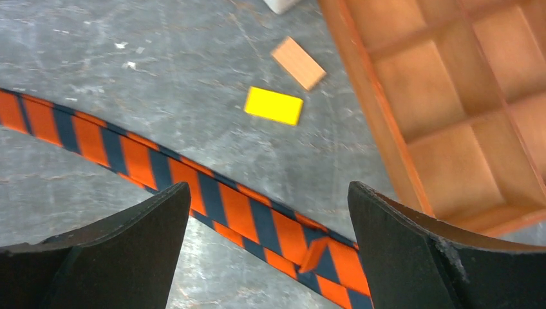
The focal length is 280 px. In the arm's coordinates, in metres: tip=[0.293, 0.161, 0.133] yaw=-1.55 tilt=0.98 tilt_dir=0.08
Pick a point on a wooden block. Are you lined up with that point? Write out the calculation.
Wooden block: at (289, 54)
Going straight down, the gripper lands at: (280, 184)
Gap right in the picture ~ 0.010 m
Gap up in the picture ~ 0.123 m
Picture right, in the arm's axes = (cos(yaw), sin(yaw)) = (cos(-1.55), sin(-1.55)) = (0.021, -1.000)
Picture up, in the arm's axes = (-sin(yaw), cos(yaw)) = (1.000, 0.021)
Move = gap right * picture right + gap up * picture up = 0.010 * (0.021, -1.000) + 0.123 * (1.000, 0.021) = (0.123, -0.007) m
New position = tip + move = (0.293, 0.161) + (0.123, -0.007) = (0.416, 0.154) m
Length of the move = sqrt(0.123**2 + (-0.007)**2) = 0.123 m
Lined up (within 0.02 m)? 0.123 >= 0.02, so no
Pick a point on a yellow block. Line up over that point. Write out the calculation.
Yellow block: at (272, 105)
Going straight down, the gripper lands at: (280, 184)
Gap right in the picture ~ -0.006 m
Gap up in the picture ~ 0.073 m
Picture right, in the arm's axes = (cos(yaw), sin(yaw)) = (cos(-1.55), sin(-1.55)) = (0.021, -1.000)
Picture up, in the arm's axes = (-sin(yaw), cos(yaw)) = (1.000, 0.021)
Move = gap right * picture right + gap up * picture up = -0.006 * (0.021, -1.000) + 0.073 * (1.000, 0.021) = (0.073, 0.008) m
New position = tip + move = (0.293, 0.161) + (0.073, 0.008) = (0.366, 0.169) m
Length of the move = sqrt(0.073**2 + 0.008**2) = 0.073 m
Lined up before moving (within 0.02 m)? 0.073 >= 0.02, so no
